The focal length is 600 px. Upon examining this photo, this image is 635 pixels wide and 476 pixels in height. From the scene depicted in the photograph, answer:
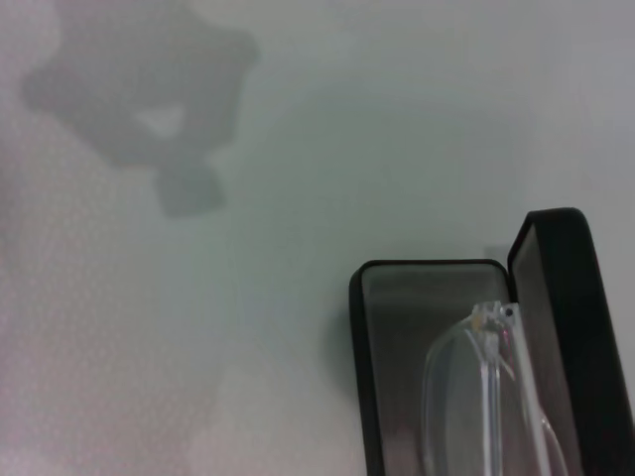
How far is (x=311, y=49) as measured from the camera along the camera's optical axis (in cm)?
28.5

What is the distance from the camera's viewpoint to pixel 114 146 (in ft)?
0.809

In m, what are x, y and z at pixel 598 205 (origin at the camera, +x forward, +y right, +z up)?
(0.295, 0.134, 0.017)

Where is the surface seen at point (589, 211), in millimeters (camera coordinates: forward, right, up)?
(292, 128, 14)

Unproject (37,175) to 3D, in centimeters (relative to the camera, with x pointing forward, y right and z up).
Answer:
(23.6, -11.1, 2.5)

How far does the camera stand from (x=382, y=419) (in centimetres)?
21.0

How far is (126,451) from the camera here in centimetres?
20.7

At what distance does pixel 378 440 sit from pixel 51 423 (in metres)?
0.111

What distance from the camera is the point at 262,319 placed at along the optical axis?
23.6 centimetres

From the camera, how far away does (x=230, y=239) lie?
0.244m

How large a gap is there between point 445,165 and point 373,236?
55 millimetres

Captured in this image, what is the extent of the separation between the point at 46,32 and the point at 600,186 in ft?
0.868

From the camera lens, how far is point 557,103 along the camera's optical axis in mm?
311

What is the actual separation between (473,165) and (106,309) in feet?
0.573

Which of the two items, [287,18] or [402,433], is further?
[287,18]

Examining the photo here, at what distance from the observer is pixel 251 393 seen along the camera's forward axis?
0.740 ft

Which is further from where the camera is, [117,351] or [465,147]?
[465,147]

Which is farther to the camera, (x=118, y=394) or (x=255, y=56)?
(x=255, y=56)

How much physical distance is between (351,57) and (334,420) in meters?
0.168

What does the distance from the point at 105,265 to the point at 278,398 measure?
0.271 feet

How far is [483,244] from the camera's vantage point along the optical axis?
0.881 feet
